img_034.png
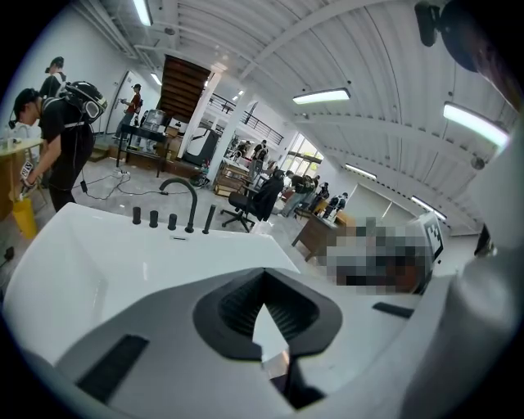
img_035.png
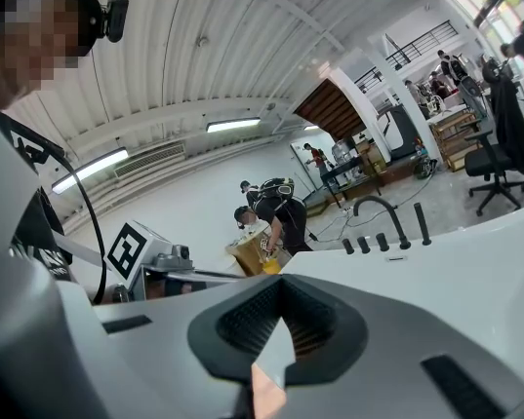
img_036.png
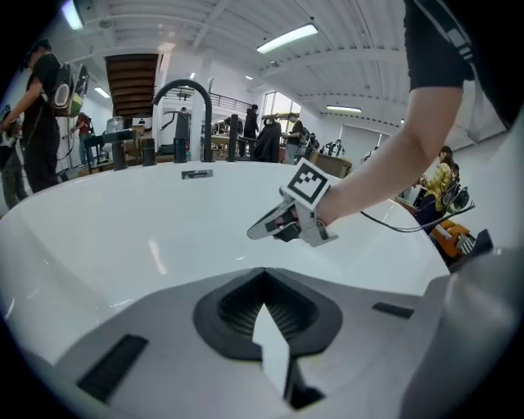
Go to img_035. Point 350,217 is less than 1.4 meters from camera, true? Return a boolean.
False
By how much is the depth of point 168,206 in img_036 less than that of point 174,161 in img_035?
1.95 meters.
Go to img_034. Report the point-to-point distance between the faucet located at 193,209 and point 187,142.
Approximately 2.75 meters.
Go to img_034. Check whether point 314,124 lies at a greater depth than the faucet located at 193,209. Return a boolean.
True
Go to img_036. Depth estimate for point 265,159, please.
Approximately 1.42 meters.
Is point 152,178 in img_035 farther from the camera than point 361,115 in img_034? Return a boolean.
True
